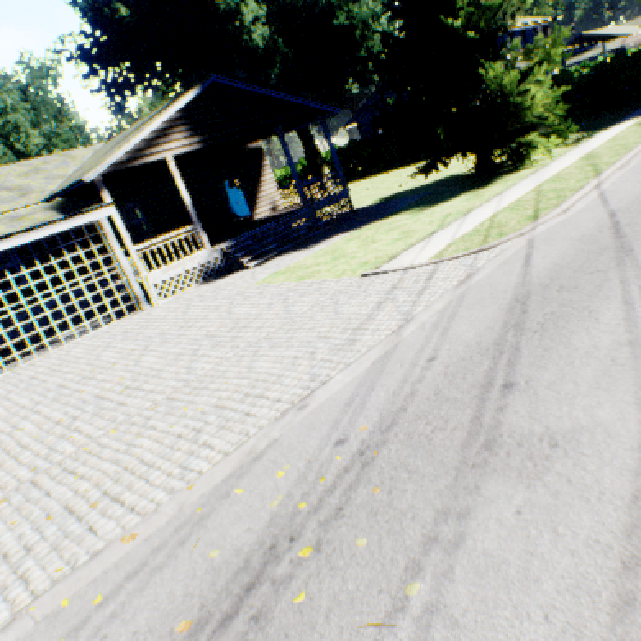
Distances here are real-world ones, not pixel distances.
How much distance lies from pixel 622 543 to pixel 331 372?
4.76 meters

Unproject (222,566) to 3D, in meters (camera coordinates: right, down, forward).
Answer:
(-0.79, 2.07, 4.72)

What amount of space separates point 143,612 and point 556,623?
3.25m

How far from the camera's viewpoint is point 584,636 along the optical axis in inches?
113

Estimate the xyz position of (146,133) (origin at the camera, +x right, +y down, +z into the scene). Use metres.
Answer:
(-5.51, -6.10, 17.65)

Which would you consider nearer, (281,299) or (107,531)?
(107,531)

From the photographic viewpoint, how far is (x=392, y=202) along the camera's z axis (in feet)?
75.4

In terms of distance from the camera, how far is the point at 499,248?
10416mm

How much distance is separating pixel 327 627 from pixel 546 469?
2043 mm

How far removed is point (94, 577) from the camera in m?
5.32

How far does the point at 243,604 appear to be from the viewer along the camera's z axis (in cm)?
422

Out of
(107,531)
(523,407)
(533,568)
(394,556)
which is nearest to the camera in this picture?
(533,568)

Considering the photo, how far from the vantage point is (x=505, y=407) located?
519 cm

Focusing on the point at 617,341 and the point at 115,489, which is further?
the point at 115,489

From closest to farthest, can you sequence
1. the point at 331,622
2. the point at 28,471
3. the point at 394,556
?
1. the point at 331,622
2. the point at 394,556
3. the point at 28,471

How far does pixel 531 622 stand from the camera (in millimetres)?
3084

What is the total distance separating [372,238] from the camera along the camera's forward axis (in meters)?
16.5

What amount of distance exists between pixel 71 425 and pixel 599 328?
8.74m

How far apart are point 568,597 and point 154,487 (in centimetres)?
475

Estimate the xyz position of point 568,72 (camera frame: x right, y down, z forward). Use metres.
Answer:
(15.24, -15.26, 29.78)

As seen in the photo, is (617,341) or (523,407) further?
(617,341)

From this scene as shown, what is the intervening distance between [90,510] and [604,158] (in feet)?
52.3

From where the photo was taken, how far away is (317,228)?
2278 centimetres
